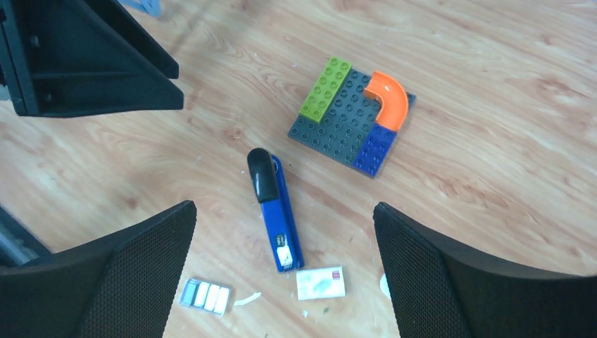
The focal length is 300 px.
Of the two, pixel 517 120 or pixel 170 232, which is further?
pixel 517 120

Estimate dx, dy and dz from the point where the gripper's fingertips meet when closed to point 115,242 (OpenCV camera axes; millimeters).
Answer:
(-48, 3, -59)

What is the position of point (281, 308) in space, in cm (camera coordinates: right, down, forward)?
(-1.8, 17.0, 36.2)

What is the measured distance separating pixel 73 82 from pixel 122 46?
0.114 feet

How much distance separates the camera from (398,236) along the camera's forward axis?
11.4cm

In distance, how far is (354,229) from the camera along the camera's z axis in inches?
14.81

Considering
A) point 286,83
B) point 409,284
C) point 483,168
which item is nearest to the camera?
point 409,284

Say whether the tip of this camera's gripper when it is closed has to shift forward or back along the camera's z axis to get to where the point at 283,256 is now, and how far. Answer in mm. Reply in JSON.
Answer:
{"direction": "forward", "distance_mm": 191}

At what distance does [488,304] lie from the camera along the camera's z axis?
6.0 centimetres

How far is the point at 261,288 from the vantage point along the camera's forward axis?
37.1cm

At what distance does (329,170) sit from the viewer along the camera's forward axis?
1.309 ft

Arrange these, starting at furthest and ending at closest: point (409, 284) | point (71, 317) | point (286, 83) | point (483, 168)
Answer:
point (286, 83) → point (483, 168) → point (409, 284) → point (71, 317)

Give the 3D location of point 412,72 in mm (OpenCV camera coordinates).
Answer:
(164, -132, 421)

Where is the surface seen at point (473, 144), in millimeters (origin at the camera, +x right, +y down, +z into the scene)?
(228, -29, 386)

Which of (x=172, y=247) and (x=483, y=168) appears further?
(x=483, y=168)

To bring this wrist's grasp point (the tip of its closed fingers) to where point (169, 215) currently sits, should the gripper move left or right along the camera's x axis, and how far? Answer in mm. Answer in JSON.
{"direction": "left", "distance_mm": 44}

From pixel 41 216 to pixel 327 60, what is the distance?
0.47 m

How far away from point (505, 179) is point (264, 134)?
1.026 feet

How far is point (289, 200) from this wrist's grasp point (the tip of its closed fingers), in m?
0.24

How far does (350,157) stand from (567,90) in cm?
29.6

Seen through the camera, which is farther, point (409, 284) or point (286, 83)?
point (286, 83)

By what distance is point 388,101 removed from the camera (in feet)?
1.26

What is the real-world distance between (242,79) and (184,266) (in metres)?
0.27

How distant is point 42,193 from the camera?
44.0cm

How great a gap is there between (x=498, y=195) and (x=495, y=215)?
0.99 inches

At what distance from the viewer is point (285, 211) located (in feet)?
1.20

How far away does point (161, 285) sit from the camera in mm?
112
